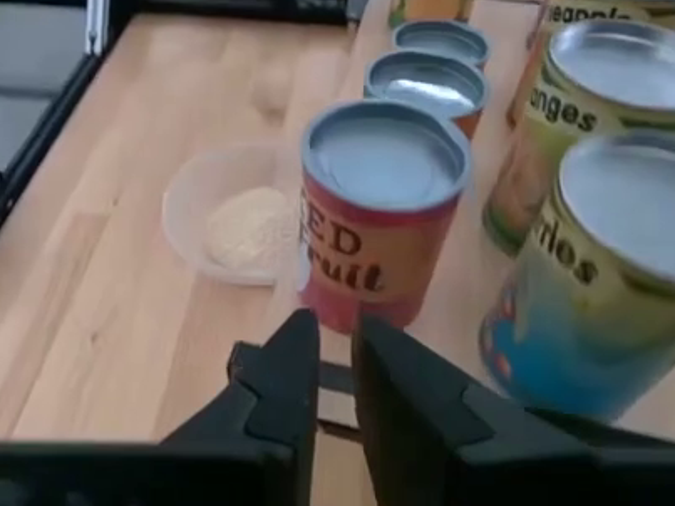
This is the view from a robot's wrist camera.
What's the depth to the cans near (386, 211)?
19.1cm
How far does the camera sit from the spot at pixel (444, 320)?
26.1cm
how far away is the spot at pixel (111, 17) from the camera in this shot
66.2cm
Kindly provide the distance between the spot at pixel (71, 356) and the cans near (386, 211).
30.5cm
Judging by depth only, is the spot at pixel (325, 24) nearer to the viewer than the spot at pixel (369, 106)?
no
How far does the camera sit from the spot at pixel (446, 454)?
6.5cm
camera to the spot at pixel (566, 183) distance pls
18.4cm
How far away from the viewer does the spot at pixel (71, 356) sit?
38.6cm
